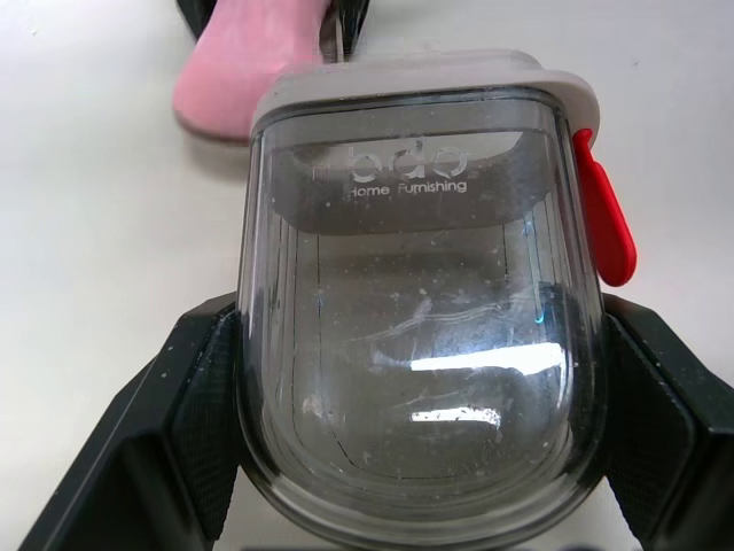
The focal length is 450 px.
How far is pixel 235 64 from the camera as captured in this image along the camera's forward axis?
0.139 meters

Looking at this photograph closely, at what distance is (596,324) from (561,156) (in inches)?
1.30

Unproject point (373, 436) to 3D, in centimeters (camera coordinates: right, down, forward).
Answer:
(0.1, 2.6, 7.3)

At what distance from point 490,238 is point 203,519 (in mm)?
66

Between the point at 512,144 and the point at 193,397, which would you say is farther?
the point at 512,144

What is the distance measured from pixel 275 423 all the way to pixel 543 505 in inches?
1.78

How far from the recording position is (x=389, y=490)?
7.1 centimetres

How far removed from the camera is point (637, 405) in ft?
0.227

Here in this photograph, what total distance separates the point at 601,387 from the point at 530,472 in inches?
0.74

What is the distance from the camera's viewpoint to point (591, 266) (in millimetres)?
81

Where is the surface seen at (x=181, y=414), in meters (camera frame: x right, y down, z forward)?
(-0.025, 0.019, 0.061)

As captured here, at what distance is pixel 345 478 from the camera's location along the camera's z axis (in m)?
0.072

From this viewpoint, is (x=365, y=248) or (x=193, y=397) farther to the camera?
(x=365, y=248)

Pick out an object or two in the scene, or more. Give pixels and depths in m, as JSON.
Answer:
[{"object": "red latch", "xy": [604, 224], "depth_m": 0.092}, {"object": "soap case", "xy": [420, 344], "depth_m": 0.078}]

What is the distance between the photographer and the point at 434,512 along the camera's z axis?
7.0 centimetres

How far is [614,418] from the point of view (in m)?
0.075

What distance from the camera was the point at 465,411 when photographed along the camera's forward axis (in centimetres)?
7.3

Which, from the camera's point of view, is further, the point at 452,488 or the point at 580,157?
the point at 580,157
